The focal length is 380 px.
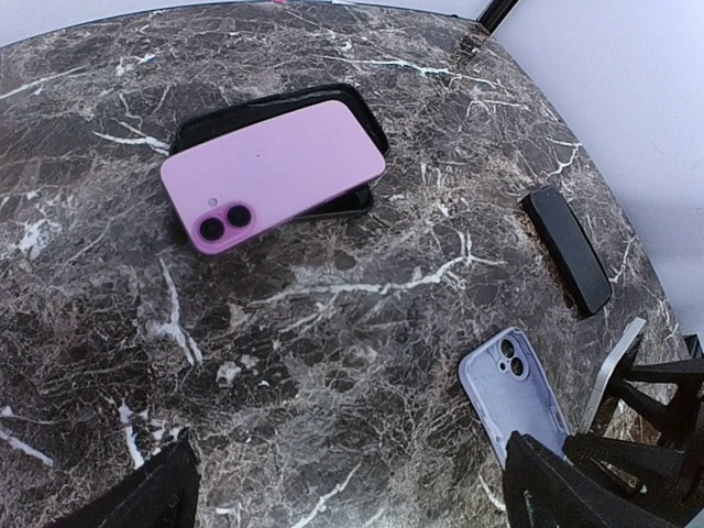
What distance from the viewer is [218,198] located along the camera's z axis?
0.698 ft

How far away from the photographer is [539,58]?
58.3 cm

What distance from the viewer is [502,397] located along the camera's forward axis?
0.866ft

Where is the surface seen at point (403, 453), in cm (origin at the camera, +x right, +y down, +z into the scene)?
(3.9, 12.4, 22.5)

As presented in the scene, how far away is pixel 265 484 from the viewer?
0.19 meters

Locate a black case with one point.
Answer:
(356, 201)

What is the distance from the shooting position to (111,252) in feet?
0.69

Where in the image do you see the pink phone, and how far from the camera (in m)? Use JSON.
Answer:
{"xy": [275, 167], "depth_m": 0.232}

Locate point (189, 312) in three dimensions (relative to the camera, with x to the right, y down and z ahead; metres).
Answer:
(-0.093, 0.029, 0.214)

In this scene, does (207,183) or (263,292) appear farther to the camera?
(263,292)

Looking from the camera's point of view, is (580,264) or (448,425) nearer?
(448,425)

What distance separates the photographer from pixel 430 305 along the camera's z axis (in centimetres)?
27.8

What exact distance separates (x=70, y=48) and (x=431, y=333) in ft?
1.36

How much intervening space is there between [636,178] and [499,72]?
0.998ft

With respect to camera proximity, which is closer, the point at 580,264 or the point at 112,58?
the point at 112,58

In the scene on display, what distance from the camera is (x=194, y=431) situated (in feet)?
0.62

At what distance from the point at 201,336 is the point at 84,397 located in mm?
82

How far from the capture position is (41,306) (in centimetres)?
17.9

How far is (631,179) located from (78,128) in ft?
2.50
